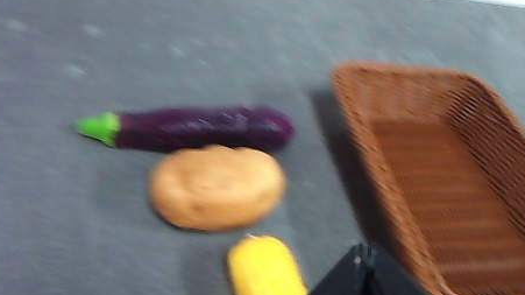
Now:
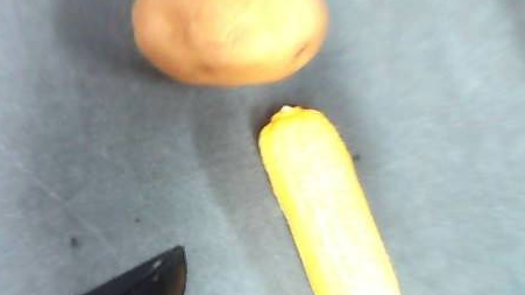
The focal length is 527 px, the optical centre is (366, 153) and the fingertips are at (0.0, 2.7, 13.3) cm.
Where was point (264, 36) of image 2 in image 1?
[239, 184]
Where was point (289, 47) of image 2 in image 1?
[256, 193]
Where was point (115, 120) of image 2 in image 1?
[124, 254]
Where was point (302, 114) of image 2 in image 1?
[262, 238]
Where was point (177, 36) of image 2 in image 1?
[179, 184]
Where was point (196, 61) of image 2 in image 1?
[190, 201]
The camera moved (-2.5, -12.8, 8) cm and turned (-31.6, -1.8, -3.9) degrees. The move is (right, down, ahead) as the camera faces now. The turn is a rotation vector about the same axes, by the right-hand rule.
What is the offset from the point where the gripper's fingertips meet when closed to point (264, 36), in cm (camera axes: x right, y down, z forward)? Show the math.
Same point in image 1: (239, 184)
Lens distortion: small
With the camera's turn undone = (239, 184) rotated by (31.6, 1.8, 3.9) degrees = (250, -139)
Shift in y = -139 - 36 = -175 px
Pixels from centre = -139 - 153 = -292 px
Depth = (focal length · move down - pixels from centre · move ahead) / shift = (527 · (-12.8) - (-292) · 8) / (-175) = (-6745.6 - (-2336)) / (-175) = -4409.6 / (-175) = 25.2 cm
Right of the camera = (x - centre x) · depth / focal length = (264 - 366) · 25.2 / 527 = -4.9 cm
Down from the camera = (y - centre y) · depth / focal length = (36 - 153) · 25.2 / 527 = -5.6 cm
Offset = (right, down, depth) - fingertips = (-4.9, -5.6, 25.2) - (0.0, 2.7, 13.3) = (-4.9, -8.3, 11.9) cm
Between the fingers? no
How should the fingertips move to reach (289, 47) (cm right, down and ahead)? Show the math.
Same point in image 1: (256, 193)
Lens distortion: small
With the camera's turn undone = (256, 193) rotated by (31.6, 1.8, 3.9) degrees = (269, -126)
Shift in y = -126 - 47 = -173 px
Pixels from centre = -126 - 153 = -279 px
Depth = (focal length · move down - pixels from centre · move ahead) / shift = (527 · (-12.8) - (-279) · 8) / (-173) = (-6745.6 - (-2232)) / (-173) = -4513.6 / (-173) = 26.1 cm
Right of the camera = (x - centre x) · depth / focal length = (289 - 366) · 26.1 / 527 = -3.8 cm
Down from the camera = (y - centre y) · depth / focal length = (47 - 153) · 26.1 / 527 = -5.2 cm
Offset = (right, down, depth) - fingertips = (-3.8, -5.2, 26.1) - (0.0, 2.7, 13.3) = (-3.8, -7.9, 12.8) cm
Between the fingers? no
